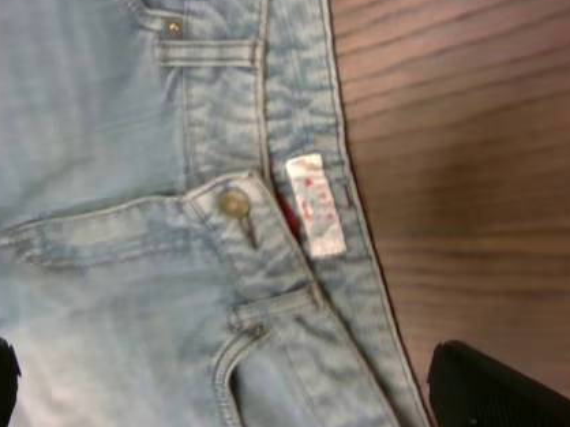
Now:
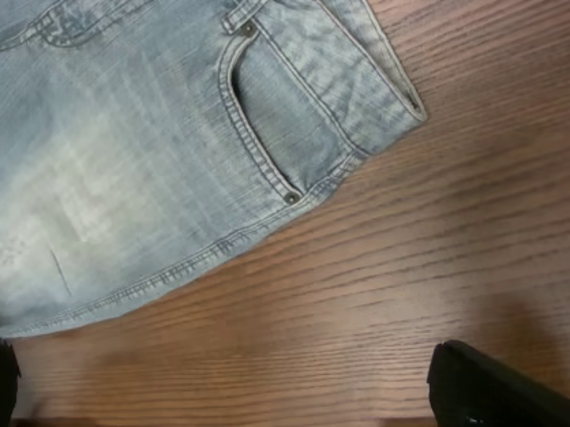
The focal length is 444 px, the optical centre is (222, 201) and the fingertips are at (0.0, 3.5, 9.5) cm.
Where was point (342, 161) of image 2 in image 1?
out of view
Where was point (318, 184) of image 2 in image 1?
out of view
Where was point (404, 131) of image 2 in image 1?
out of view
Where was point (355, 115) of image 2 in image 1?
out of view
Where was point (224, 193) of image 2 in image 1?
out of view
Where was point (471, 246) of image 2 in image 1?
out of view
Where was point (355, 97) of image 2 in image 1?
out of view
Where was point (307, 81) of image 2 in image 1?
[317, 410]
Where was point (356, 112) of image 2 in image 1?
out of view
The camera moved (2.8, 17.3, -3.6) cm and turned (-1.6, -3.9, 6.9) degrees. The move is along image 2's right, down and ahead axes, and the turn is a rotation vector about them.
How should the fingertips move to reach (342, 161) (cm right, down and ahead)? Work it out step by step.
In image 1: out of view, so can't triangulate
Depth ≈ 27.0 cm
Right of the camera = (x − centre x) × depth / focal length = (342 − 222) × 27.0 / 444 = 7.3 cm
Down from the camera = (y − centre y) × depth / focal length = (161 − 201) × 27.0 / 444 = -2.4 cm
Offset = (right, down, depth) − fingertips = (7.3, -2.4, 27.0) − (0.0, 3.5, 9.5) = (7.3, -5.9, 17.5) cm
Between the fingers? no
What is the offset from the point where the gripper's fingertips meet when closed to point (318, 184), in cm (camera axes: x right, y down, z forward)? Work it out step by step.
In image 1: out of view, so can't triangulate
Depth ≈ 28.4 cm
Right of the camera = (x − centre x) × depth / focal length = (318 − 222) × 28.4 / 444 = 6.1 cm
Down from the camera = (y − centre y) × depth / focal length = (184 − 201) × 28.4 / 444 = -1.1 cm
Offset = (right, down, depth) − fingertips = (6.1, -1.1, 28.4) − (0.0, 3.5, 9.5) = (6.1, -4.6, 18.9) cm
Between the fingers? no
